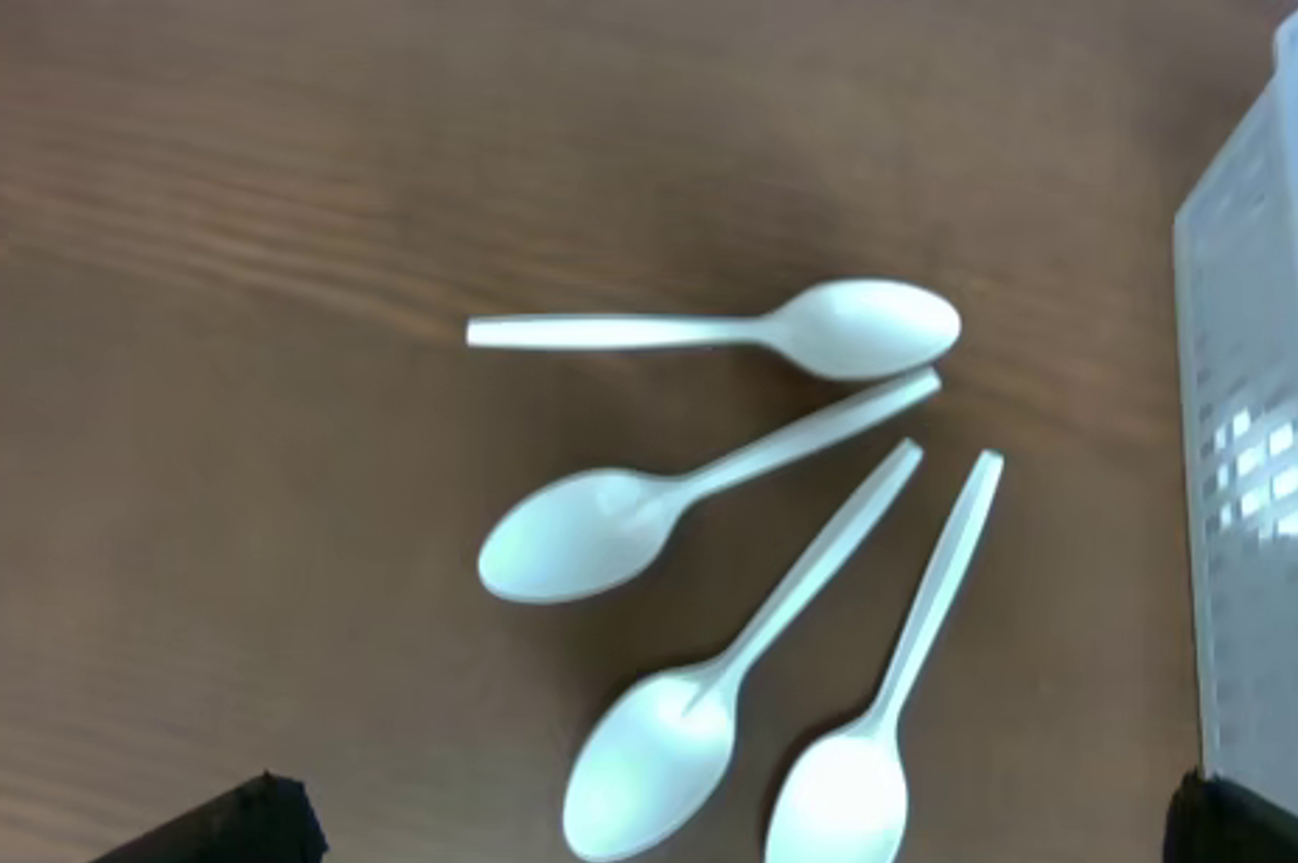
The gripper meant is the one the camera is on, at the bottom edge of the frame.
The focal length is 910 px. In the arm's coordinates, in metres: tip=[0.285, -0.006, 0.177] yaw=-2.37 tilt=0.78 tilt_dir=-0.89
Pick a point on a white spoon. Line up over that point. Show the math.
White spoon: at (859, 326)
Where the gripper would land: (673, 816)
Offset right in the image ≈ 0.060 m
Offset up in the image ≈ 0.162 m
Image right, in the arm's axes = (cos(yaw), sin(yaw)) = (cos(-2.37), sin(-2.37)) = (-0.717, -0.697)
Image up, in the arm's axes = (-sin(yaw), cos(yaw)) = (0.697, -0.717)
Move = offset right × image right + offset up × image up = 0.060 × (-0.717, -0.697) + 0.162 × (0.697, -0.717) = (0.070, -0.158) m
Target = tip + move = (0.285, -0.006) + (0.070, -0.158) = (0.355, -0.164) m
Distance to move = √(0.070² + (-0.158)²) = 0.173 m
Lined up to begin with (within 0.02 m)? 0.173 ≥ 0.02, so no
